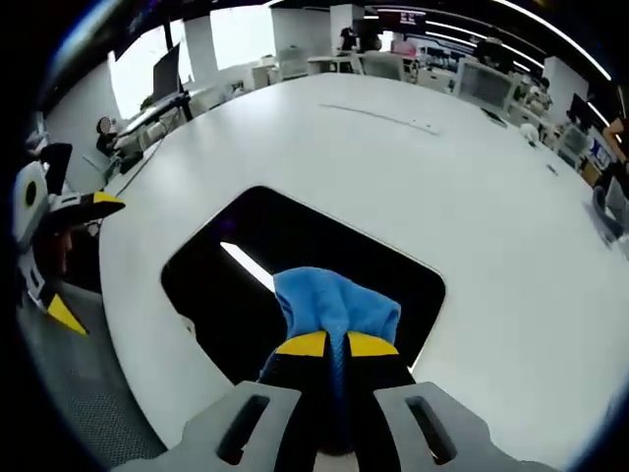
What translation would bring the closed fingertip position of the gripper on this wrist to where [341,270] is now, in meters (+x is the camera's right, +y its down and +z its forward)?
(0.000, -0.032, 0.031)

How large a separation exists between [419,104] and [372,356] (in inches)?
24.88

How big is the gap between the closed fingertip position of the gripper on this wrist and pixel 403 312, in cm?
4.4

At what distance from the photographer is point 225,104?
0.589 m

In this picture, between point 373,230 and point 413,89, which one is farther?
point 413,89

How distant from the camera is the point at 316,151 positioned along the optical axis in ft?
0.916

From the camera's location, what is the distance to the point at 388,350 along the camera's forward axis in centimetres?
8.5

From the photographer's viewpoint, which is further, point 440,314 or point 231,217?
point 231,217

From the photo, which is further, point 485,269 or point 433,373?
point 485,269

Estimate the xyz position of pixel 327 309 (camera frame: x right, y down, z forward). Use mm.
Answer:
(0, 40, 116)

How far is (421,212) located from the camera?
19.9 centimetres

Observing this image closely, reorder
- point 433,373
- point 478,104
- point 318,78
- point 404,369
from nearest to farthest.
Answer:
point 404,369 → point 433,373 → point 318,78 → point 478,104

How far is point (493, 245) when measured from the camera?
16.9cm

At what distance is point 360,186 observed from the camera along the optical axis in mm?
227

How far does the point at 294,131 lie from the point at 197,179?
0.619 feet

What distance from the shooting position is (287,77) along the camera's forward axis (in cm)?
260.5

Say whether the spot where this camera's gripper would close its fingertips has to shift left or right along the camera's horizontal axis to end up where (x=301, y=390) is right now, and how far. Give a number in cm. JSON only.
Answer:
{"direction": "left", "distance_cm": 2.0}

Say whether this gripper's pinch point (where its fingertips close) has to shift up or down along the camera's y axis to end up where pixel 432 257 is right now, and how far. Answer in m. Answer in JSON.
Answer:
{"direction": "up", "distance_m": 0.041}

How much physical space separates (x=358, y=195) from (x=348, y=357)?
17.0cm

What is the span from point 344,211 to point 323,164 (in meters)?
0.091

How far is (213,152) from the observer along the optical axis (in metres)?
0.316

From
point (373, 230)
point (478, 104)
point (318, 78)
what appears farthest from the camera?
point (478, 104)

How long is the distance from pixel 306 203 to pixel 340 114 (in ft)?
0.941

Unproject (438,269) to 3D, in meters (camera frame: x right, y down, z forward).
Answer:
(0.095, 0.025, 0.159)

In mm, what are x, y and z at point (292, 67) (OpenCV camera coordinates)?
(-578, -2880, 2515)

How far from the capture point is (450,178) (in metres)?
0.237

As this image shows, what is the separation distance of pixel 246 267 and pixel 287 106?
1.528 ft
